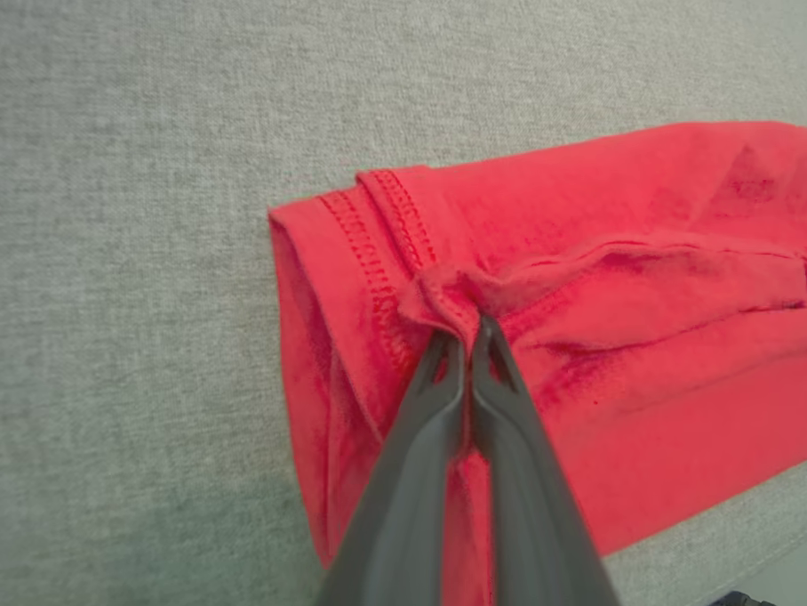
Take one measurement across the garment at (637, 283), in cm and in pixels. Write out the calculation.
True span ≈ 14.3 cm
Endpoints: (615, 136), (674, 522)
Span in pixels = √((674 - 615)² + (522 - 136)²) = 390 px
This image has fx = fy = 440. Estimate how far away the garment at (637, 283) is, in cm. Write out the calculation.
Depth = focal length · true span / span in pixels = 440 · 14.3 / 390 = 16.1 cm
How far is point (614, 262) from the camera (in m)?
0.146
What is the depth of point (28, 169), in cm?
9.8
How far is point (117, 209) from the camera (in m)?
0.103
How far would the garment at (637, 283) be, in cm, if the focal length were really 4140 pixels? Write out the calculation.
Depth = focal length · true span / span in pixels = 4140 · 14.3 / 390 = 151.8 cm
